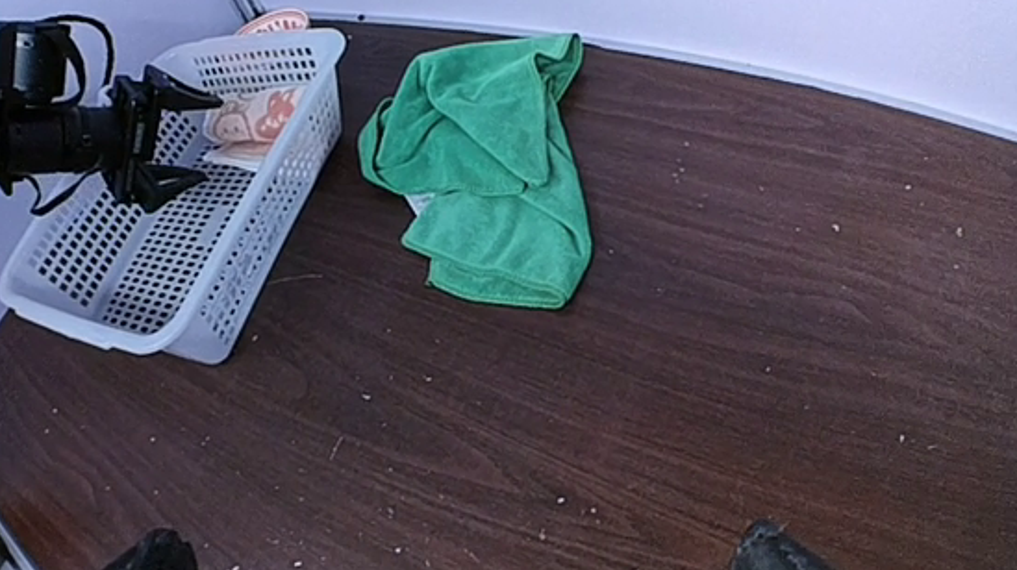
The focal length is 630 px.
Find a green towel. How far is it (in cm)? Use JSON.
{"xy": [489, 176], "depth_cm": 51.1}
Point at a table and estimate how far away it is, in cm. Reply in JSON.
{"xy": [777, 352], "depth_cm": 38.2}
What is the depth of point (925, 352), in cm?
34.6
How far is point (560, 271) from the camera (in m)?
0.455
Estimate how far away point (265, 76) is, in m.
0.619
